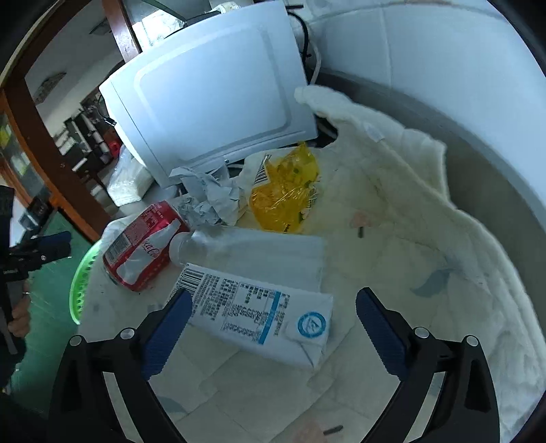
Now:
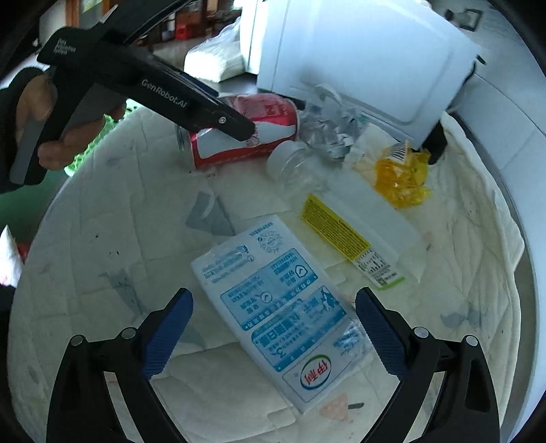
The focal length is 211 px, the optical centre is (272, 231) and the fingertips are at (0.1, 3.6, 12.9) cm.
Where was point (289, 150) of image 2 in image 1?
[177, 243]
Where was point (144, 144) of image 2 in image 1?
[109, 285]
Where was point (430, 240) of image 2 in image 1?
[359, 222]
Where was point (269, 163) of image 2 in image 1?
[173, 261]
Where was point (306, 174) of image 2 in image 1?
[200, 253]
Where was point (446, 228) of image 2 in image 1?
[376, 191]
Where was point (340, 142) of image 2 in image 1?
[200, 213]
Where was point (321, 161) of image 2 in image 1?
[206, 233]
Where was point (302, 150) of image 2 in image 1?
[186, 236]
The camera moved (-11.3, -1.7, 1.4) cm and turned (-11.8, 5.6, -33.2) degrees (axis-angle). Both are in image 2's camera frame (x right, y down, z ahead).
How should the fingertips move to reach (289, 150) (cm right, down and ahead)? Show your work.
In image 1: (177, 243)
Lens distortion: too large to triangulate
Depth by eye ≈ 17.4 cm
Right of the camera ≈ 1.5 cm
Down from the camera ≈ -7.1 cm
From the fingertips = (right, down, depth) - fingertips = (1.5, -7.1, 17.4) - (0.1, 3.6, 12.9) = (1.4, -10.7, 4.5) cm
Is that point where the fingertips would close? no
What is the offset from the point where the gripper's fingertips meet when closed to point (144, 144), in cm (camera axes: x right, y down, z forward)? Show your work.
In image 1: (109, 285)
Lens distortion: too large to triangulate
Depth by eye ≈ 20.4 cm
Right of the camera ≈ -15.4 cm
Down from the camera ≈ -10.6 cm
From the fingertips = (right, down, depth) - fingertips = (-15.4, -10.6, 20.4) - (0.1, 3.6, 12.9) = (-15.5, -14.2, 7.5) cm
Is that point where the fingertips would close? no
